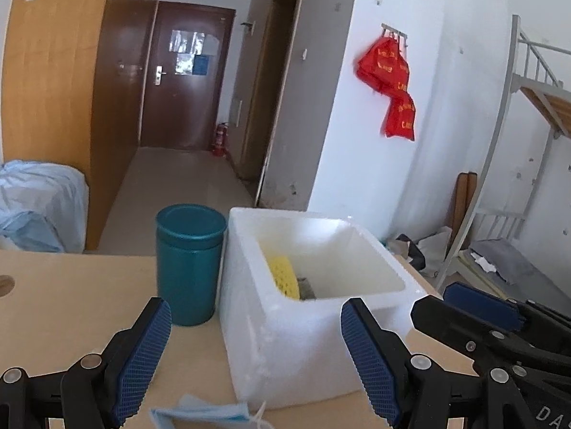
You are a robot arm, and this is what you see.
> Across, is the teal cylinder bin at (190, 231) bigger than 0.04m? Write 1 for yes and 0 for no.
1
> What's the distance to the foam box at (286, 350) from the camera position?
8.7in
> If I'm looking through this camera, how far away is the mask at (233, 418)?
8.9in
